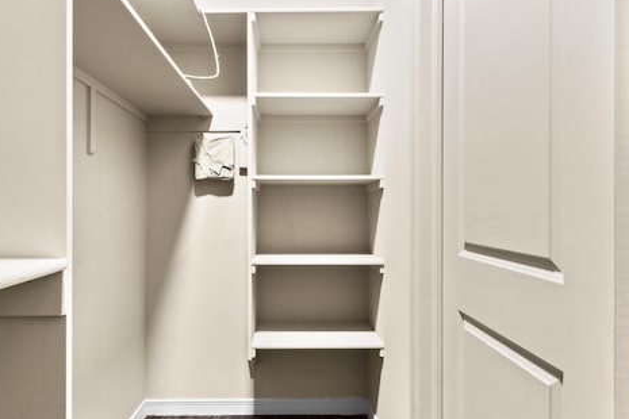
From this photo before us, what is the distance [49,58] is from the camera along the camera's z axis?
2.32 feet

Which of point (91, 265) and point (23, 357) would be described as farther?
point (91, 265)

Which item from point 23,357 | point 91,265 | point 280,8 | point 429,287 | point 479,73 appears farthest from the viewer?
point 280,8

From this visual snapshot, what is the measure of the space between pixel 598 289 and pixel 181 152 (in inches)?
79.5

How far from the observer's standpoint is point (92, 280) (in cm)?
154

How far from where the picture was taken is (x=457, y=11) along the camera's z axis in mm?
1213

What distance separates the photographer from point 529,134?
0.84 m

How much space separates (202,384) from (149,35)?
1.83m

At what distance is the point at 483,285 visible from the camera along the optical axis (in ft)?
3.34

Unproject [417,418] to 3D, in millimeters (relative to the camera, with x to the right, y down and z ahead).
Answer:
(338, 695, 1275)

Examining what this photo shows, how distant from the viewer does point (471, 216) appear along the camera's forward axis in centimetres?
110

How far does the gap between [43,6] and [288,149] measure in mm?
1600

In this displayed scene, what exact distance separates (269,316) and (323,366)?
1.40 ft

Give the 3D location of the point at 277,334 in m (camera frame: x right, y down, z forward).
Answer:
(-0.20, 0.66, 2.01)

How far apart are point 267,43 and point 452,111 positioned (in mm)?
1417

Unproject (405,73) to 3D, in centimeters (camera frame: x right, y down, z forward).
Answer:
(32, -49, 144)

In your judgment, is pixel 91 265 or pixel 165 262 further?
pixel 165 262

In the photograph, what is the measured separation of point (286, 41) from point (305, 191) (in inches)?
33.8

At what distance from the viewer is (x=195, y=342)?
216 cm

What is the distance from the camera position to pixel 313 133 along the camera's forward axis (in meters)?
2.28

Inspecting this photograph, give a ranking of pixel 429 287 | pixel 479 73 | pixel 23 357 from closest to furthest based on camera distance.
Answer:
pixel 23 357, pixel 479 73, pixel 429 287

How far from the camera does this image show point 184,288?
85.4 inches

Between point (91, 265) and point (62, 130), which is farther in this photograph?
point (91, 265)
